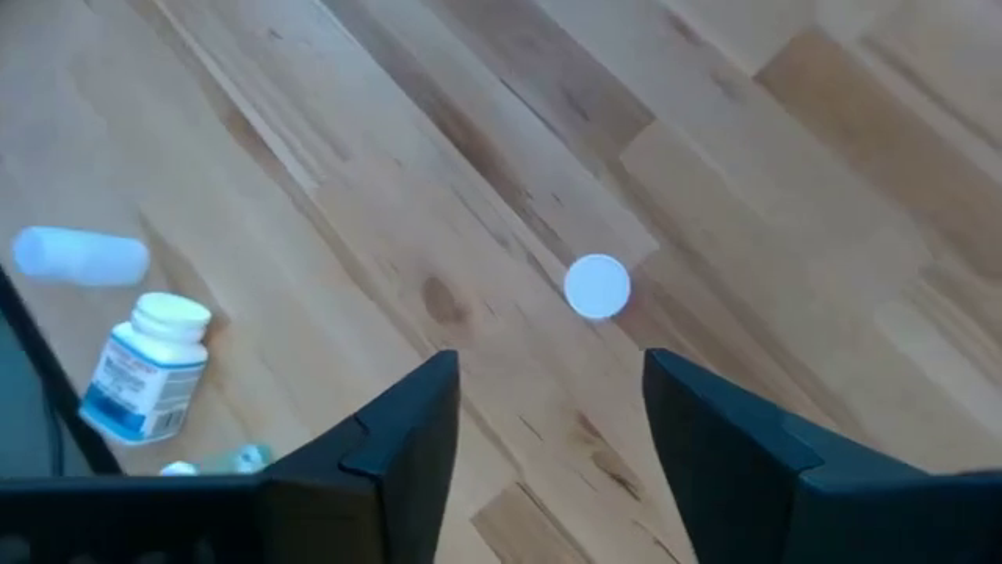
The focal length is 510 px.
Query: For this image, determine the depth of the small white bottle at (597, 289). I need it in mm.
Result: 206 mm
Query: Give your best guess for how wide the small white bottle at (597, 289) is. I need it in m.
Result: 0.027 m
